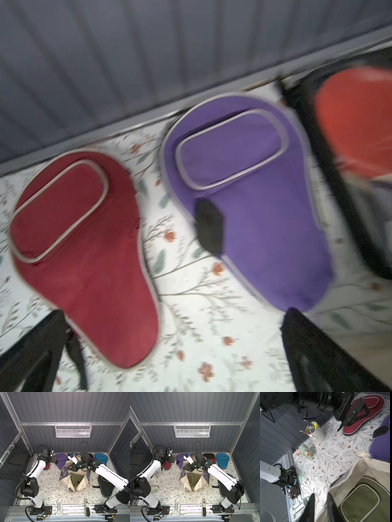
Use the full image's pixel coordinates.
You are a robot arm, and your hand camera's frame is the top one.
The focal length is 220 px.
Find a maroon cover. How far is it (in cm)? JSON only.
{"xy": [86, 251], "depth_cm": 27.8}
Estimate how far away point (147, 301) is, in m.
0.247
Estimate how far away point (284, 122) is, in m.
0.307
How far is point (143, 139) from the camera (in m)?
0.363
